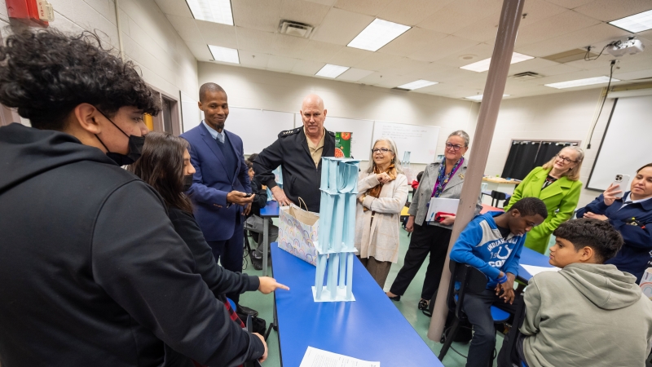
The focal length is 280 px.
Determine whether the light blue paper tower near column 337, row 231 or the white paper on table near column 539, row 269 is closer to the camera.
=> The light blue paper tower.
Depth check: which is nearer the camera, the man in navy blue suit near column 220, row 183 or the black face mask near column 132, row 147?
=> The black face mask.
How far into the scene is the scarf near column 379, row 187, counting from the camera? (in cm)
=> ~186cm.
